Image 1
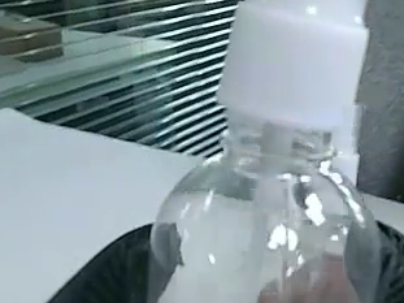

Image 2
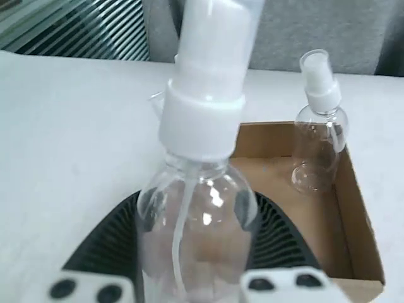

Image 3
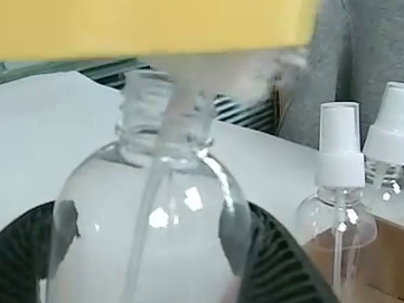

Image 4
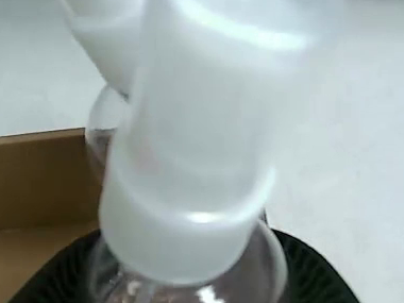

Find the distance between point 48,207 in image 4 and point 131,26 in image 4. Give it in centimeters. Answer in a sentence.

I get 13cm.

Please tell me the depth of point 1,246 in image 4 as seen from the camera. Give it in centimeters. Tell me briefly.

Looks like 20cm.

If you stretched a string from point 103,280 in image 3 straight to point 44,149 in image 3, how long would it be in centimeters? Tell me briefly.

Roughly 46cm in a straight line.

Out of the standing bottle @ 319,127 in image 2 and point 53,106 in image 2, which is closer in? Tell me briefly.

the standing bottle @ 319,127 in image 2

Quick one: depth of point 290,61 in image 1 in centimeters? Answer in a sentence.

The camera is 9cm from point 290,61 in image 1.

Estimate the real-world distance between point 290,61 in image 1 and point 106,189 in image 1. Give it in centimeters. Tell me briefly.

Around 51cm, point to point.

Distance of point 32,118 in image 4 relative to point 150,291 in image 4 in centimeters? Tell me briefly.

Approximately 18cm.

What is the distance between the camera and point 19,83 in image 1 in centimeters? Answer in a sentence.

The camera is 94cm from point 19,83 in image 1.

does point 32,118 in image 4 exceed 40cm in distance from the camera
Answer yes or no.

No

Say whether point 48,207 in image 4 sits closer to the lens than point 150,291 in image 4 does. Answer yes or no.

No

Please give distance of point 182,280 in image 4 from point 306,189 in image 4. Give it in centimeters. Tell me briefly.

Just about 13cm.

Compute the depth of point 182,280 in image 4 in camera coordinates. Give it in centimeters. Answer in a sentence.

It's about 10cm away.

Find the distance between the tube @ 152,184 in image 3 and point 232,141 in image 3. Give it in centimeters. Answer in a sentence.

That's roughly 47cm.

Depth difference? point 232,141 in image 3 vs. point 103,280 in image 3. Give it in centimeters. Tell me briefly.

Roughly 47cm.

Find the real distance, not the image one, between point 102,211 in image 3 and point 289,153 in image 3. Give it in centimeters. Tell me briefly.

Straight line: 46cm.

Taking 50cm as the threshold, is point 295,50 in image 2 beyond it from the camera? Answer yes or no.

No

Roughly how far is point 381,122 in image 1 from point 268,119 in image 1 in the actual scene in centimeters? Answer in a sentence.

The distance is about 44cm.

